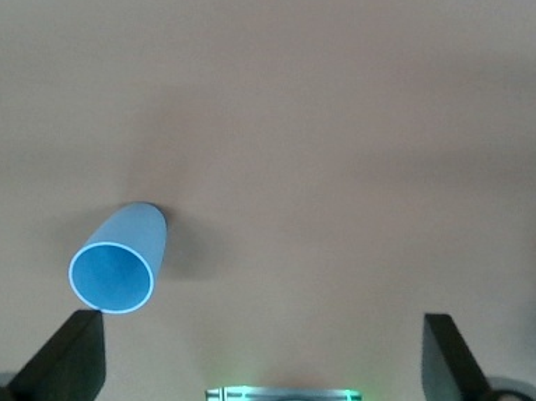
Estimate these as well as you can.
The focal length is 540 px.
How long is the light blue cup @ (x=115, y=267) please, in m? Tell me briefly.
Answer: 0.111 meters end to end.
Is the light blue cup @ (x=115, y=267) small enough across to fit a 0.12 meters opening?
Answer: Yep.
